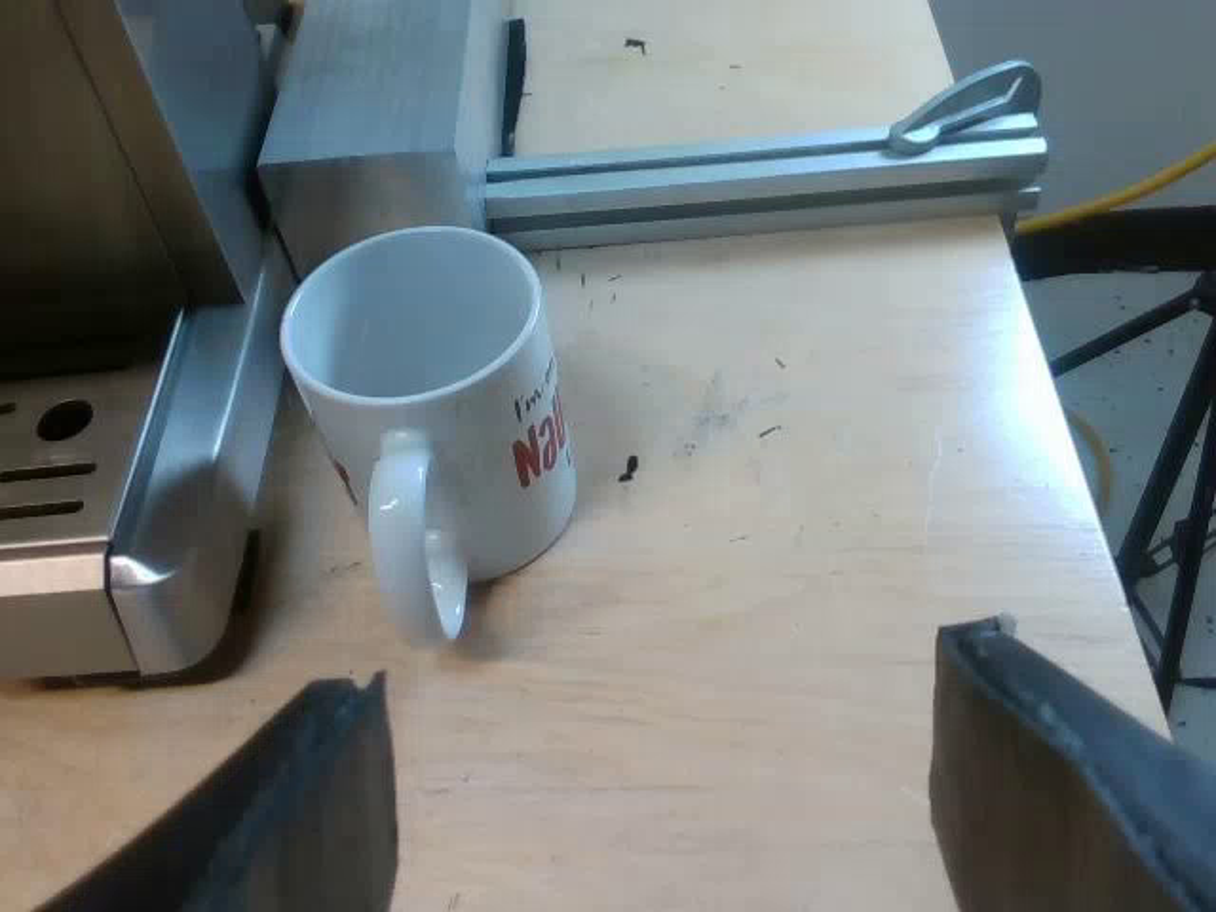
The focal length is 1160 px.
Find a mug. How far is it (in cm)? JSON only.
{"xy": [439, 399], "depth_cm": 33.9}
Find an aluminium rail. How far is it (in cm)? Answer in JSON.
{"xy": [760, 171], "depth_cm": 49.5}
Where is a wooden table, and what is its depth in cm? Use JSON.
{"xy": [798, 494], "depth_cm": 42.2}
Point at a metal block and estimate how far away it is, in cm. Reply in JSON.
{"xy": [371, 133], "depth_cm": 45.0}
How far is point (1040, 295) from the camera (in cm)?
154.3
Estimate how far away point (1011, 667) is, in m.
0.10
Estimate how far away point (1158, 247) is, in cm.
151.6
